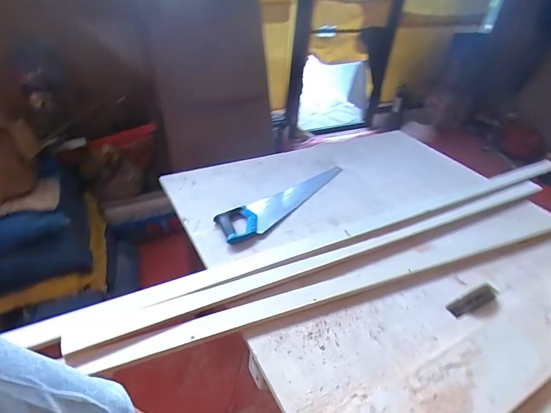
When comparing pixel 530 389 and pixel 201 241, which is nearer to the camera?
pixel 530 389

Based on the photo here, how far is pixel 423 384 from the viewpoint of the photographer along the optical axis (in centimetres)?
70.0

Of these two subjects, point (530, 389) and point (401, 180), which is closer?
point (530, 389)

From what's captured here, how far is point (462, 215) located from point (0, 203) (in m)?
1.69

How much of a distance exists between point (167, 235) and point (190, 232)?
3.280ft

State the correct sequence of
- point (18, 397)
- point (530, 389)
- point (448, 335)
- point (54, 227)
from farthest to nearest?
point (54, 227) > point (448, 335) > point (530, 389) > point (18, 397)

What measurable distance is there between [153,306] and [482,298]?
32.31 inches

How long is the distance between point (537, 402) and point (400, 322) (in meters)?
0.28

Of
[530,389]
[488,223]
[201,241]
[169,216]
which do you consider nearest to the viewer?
[530,389]

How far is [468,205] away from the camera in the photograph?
1204 mm

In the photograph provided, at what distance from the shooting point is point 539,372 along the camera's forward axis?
730 millimetres

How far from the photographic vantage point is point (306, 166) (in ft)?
4.77

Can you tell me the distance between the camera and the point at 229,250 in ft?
3.20

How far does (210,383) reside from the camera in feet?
4.82

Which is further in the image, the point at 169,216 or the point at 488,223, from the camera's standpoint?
the point at 169,216

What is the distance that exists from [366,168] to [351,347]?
841mm

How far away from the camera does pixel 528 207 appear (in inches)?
48.01

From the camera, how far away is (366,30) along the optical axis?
8.361 ft

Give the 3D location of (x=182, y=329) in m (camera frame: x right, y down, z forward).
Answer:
(-0.202, 0.269, 0.759)

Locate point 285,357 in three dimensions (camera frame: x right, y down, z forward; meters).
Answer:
(0.022, 0.323, 0.743)

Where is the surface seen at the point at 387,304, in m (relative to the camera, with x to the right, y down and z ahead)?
(0.278, 0.245, 0.865)

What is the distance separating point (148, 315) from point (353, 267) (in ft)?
1.75

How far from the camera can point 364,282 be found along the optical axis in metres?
0.91
